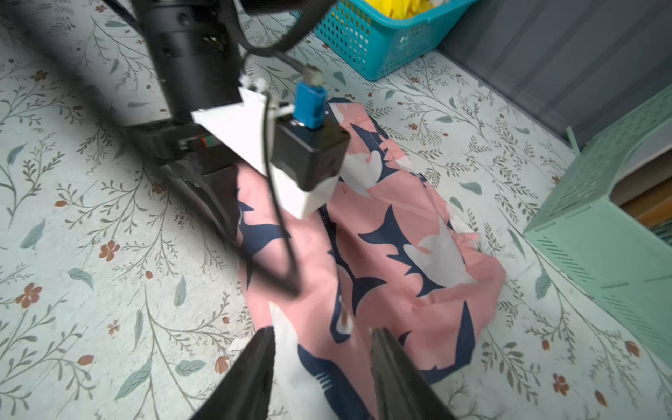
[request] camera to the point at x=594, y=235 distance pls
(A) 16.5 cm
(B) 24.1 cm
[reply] B
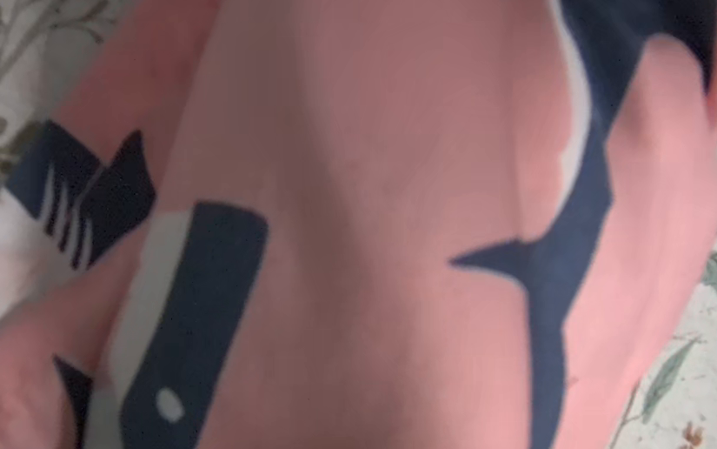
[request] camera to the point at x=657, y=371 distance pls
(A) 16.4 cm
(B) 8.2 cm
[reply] A
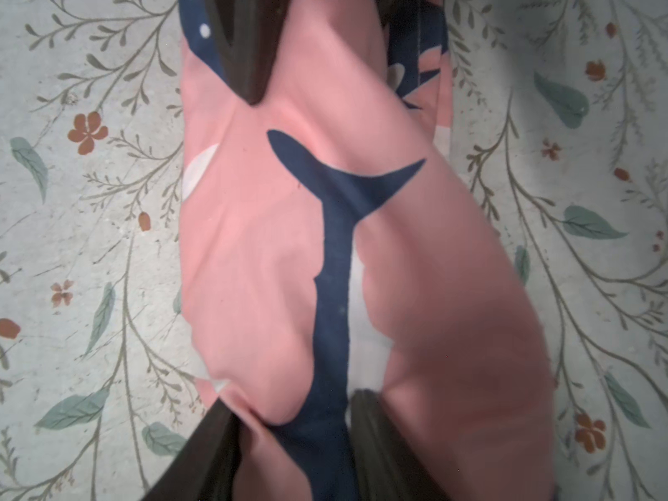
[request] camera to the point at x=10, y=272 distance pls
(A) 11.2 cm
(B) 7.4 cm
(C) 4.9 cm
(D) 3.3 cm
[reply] A
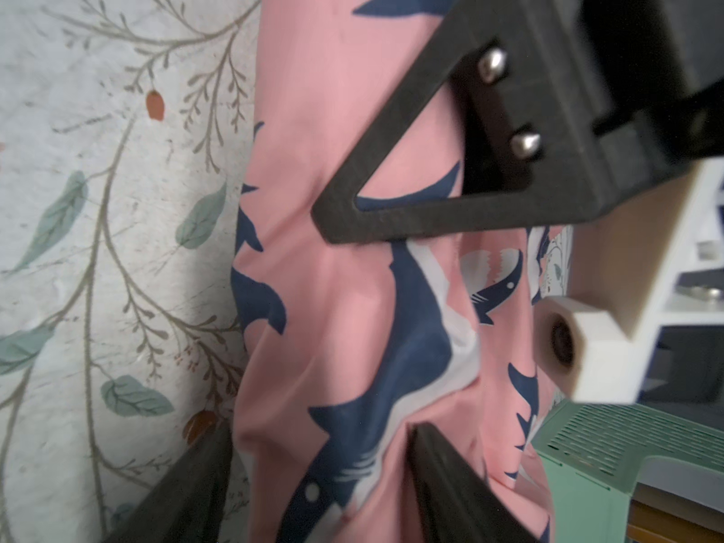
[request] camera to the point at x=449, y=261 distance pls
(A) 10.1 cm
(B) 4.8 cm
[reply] A
